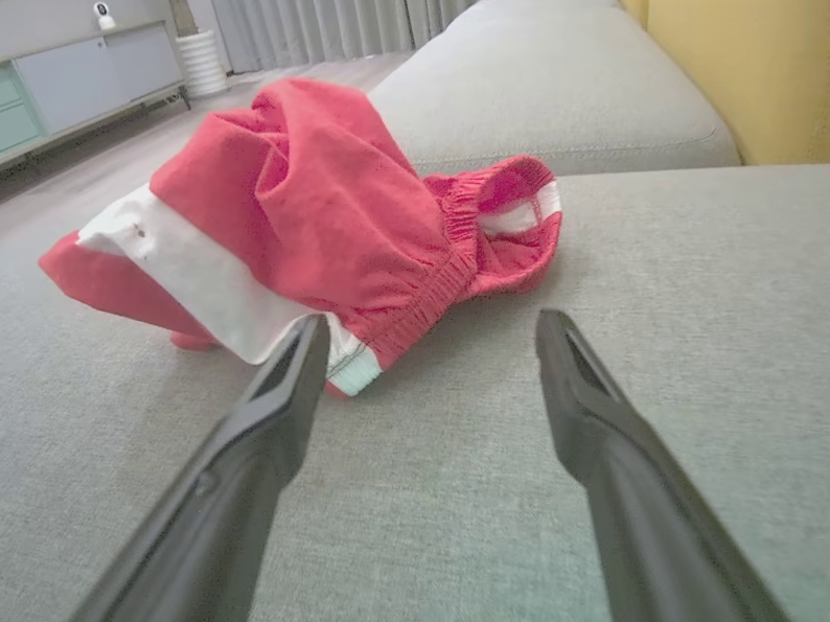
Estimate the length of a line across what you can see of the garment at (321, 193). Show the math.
Real size ≈ 13.4 cm
Endpoints: (257, 361), (360, 92)
Size in pixels = √((360 - 257)² + (361 - 92)²) = 288 px
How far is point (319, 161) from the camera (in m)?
0.202
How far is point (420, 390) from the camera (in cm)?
21.9
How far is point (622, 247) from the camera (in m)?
0.286
